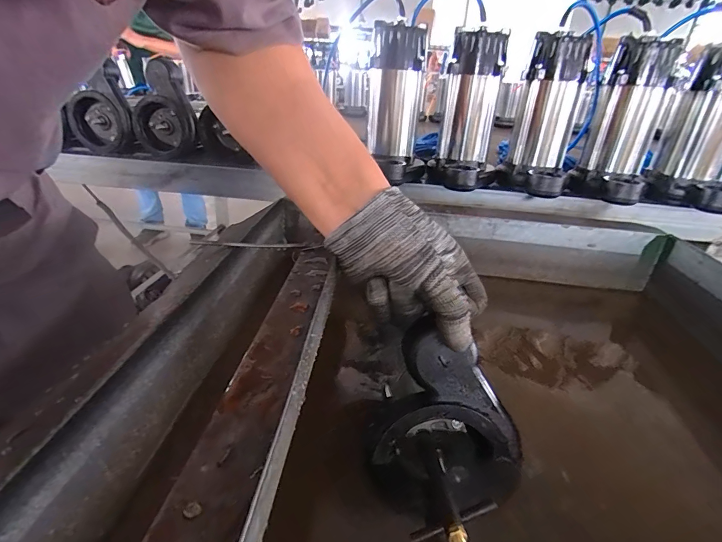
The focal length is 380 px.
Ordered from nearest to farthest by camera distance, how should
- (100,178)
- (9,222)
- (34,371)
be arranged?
1. (9,222)
2. (34,371)
3. (100,178)

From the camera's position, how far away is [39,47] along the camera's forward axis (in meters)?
0.203

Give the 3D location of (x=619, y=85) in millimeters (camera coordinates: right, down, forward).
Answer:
(419, -300, 608)

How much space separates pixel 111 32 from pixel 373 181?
190mm

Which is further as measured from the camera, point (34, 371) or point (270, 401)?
point (34, 371)

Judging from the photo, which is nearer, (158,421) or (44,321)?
(158,421)

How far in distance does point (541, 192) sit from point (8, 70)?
62.6cm

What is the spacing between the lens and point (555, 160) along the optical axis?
25.59 inches

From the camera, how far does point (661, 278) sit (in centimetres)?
53.7

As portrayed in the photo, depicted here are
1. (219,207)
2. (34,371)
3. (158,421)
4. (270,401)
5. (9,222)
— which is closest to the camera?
(270,401)

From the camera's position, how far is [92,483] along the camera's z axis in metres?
0.218

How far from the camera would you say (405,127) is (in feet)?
2.131

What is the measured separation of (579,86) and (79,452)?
740 millimetres

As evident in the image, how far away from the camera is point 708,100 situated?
605mm

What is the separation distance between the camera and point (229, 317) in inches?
15.59

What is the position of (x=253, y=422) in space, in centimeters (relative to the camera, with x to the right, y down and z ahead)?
(-5.8, 8.1, 20.1)

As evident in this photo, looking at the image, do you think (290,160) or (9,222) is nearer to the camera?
(290,160)

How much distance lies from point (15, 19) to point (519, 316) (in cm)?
60.7

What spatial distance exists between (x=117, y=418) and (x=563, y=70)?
2.354 ft

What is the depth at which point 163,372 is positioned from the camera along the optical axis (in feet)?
0.915

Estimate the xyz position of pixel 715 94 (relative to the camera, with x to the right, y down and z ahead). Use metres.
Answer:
(0.560, -0.279, 0.593)

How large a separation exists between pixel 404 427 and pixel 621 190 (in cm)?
53.9

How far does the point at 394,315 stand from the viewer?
304mm
